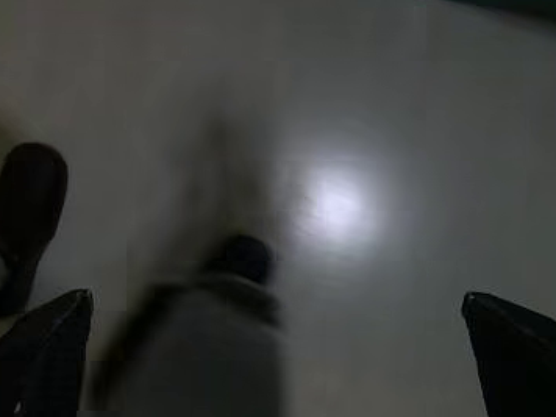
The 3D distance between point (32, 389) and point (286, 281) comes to 59 cm.
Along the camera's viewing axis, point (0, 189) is 60 cm out.
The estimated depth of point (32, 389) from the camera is 8 cm.
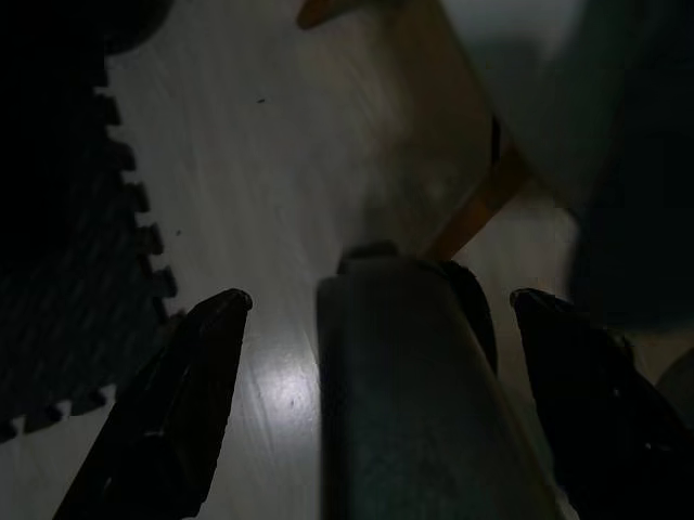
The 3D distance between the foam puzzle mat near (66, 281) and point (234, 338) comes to 44 cm.
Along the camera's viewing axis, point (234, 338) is 11 cm out.
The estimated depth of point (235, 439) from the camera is 47 cm.
